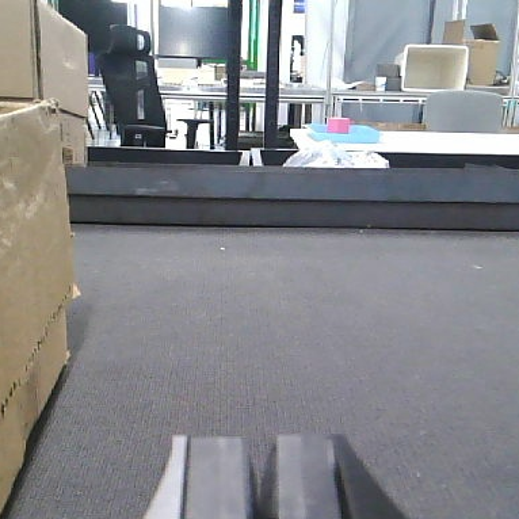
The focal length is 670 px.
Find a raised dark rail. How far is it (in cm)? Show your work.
Pixel: (366, 190)
Opposite edges: (379, 169), (379, 228)
Apparent size = 228 - 169 = 59 px
Physical size: about 8.1 cm
Depth = focal length * physical size / apparent size = 670 * 8.1 / 59 = 92.0 cm
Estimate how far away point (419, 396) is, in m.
0.486
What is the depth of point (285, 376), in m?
0.511
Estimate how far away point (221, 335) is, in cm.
58.2
